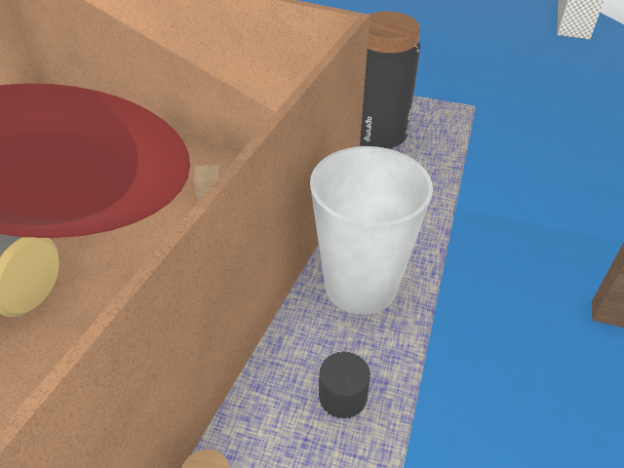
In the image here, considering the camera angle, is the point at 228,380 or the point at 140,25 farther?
the point at 140,25

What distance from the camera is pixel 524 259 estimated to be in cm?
170.0

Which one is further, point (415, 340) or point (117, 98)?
point (117, 98)

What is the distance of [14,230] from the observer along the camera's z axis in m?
0.36

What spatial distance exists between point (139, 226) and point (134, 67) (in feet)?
0.59

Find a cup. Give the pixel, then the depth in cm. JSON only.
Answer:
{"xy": [361, 247], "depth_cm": 40.1}

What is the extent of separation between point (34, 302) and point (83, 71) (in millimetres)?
291

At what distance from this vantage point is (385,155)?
441 mm

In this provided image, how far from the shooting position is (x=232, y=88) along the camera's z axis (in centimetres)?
56.7

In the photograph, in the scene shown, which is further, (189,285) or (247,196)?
(247,196)

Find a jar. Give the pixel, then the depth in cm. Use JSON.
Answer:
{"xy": [389, 78], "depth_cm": 55.6}

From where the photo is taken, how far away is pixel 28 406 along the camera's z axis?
227 mm

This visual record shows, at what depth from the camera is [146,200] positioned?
425 millimetres

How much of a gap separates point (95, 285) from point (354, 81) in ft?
0.89

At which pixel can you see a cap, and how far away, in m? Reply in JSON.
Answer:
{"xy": [343, 384], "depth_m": 0.392}

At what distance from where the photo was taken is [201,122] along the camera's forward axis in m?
0.61

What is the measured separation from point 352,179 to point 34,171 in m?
0.24

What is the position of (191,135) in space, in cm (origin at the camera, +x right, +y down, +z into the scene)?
(-12.9, -10.6, 63.3)

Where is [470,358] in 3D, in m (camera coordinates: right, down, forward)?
(0.393, 0.308, 1.465)

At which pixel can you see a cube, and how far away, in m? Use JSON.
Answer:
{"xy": [205, 178], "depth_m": 0.548}

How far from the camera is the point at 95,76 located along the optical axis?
2.085 feet
